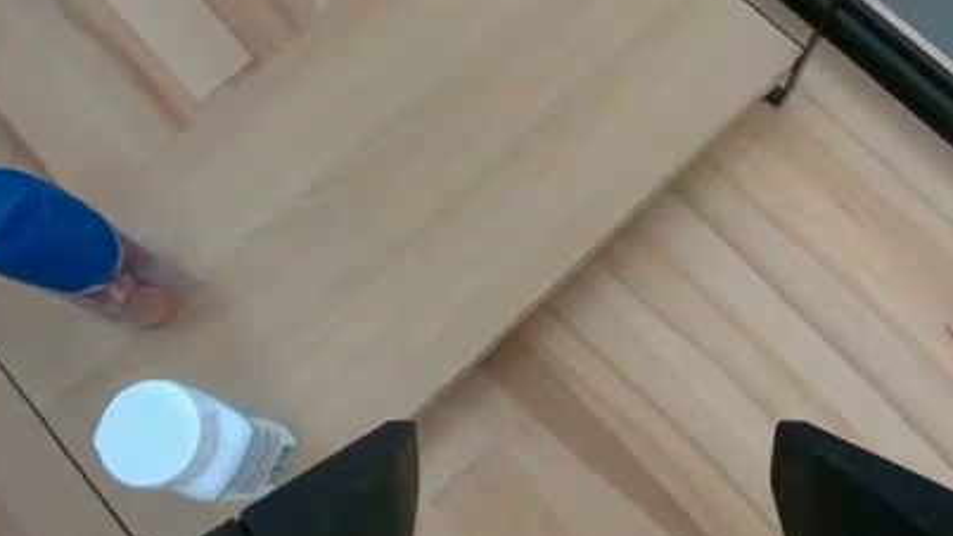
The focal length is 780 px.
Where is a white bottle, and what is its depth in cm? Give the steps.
Pixel: (183, 444)
Edge pixels: (184, 495), (203, 395)
Size in the image = sqrt((203 - 184)^2 + (495 - 395)^2) = 102 px
Real size: about 3.8 cm
Depth = focal length * real size / size in the image = 780 * 3.8 / 102 = 29.1 cm
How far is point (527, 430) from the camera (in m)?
0.401
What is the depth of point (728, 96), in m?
0.392
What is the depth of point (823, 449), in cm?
9.3
